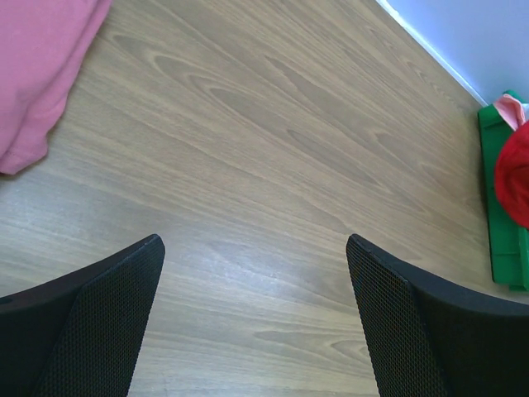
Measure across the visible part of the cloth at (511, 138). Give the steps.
Physical size ≈ 21.4 cm
Endpoints: (511, 96), (512, 217)
Apparent size = √((512 − 511)² + (217 − 96)²) = 121 px
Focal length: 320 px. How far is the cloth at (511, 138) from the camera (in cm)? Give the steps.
Depth = focal length × physical size / apparent size = 320 × 21.4 / 121 = 56.6 cm
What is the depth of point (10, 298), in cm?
7.9
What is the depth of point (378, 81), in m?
0.48
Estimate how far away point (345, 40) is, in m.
0.45
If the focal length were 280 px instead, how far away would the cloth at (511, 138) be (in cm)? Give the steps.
Depth = focal length × physical size / apparent size = 280 × 21.4 / 121 = 49.5 cm
